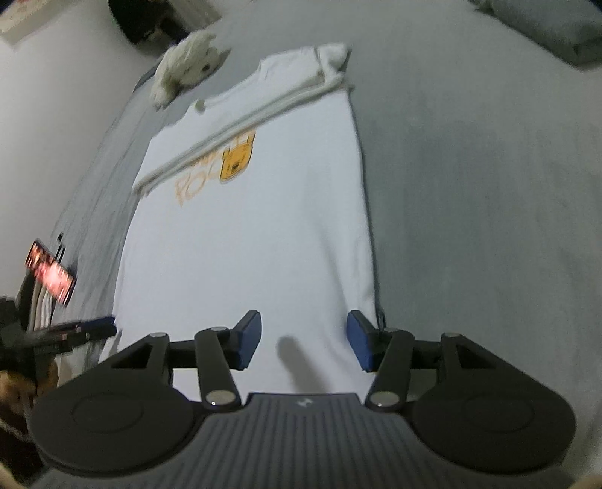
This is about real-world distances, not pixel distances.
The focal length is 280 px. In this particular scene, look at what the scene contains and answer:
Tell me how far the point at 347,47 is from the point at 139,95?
1.186 m

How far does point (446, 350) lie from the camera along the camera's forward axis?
3.05 inches

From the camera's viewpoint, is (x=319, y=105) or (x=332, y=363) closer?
(x=332, y=363)

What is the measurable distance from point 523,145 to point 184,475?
0.245 meters

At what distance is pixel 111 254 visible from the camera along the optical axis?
38.4cm

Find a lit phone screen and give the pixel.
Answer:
(51, 273)

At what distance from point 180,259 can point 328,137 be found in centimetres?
19.1

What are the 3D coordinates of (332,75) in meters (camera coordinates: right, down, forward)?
(0.034, -0.201, 0.275)

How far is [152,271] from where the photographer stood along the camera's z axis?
0.965 ft

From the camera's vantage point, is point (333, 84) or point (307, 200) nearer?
point (307, 200)

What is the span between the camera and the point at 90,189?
2.288 feet

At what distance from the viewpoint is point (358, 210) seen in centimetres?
19.5

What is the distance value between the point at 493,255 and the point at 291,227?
0.147 m

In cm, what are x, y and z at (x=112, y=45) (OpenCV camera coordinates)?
(-161.5, -174.0, 146.2)

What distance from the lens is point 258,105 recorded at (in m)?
0.326

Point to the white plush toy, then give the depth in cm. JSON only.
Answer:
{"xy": [184, 60], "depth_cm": 49.3}

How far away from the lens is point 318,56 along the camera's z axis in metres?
0.311

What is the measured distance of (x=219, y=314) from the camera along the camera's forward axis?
0.218 meters

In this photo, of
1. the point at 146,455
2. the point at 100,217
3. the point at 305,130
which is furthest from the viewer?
the point at 100,217
